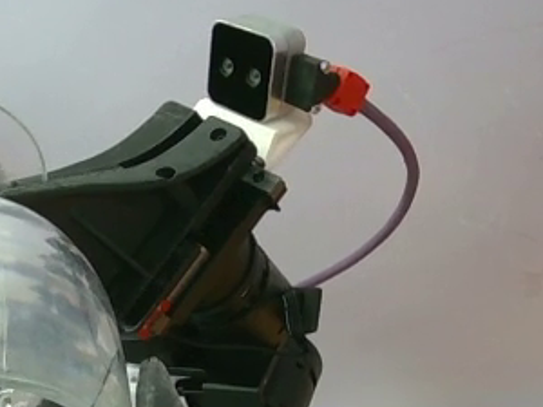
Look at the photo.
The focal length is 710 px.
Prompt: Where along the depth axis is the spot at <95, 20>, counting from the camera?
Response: 27.6 inches.

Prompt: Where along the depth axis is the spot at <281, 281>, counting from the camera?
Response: 15.9 inches.

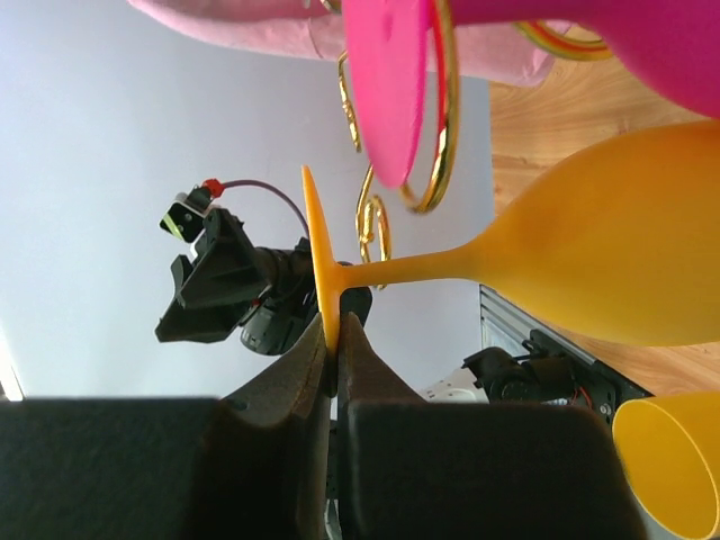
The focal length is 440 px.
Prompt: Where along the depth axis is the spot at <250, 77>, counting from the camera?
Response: 29.7 inches.

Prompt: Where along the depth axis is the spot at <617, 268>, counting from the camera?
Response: 4.9 inches.

